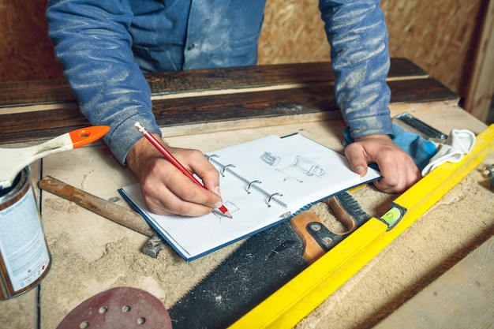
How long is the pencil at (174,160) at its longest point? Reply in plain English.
About 191mm, I think.
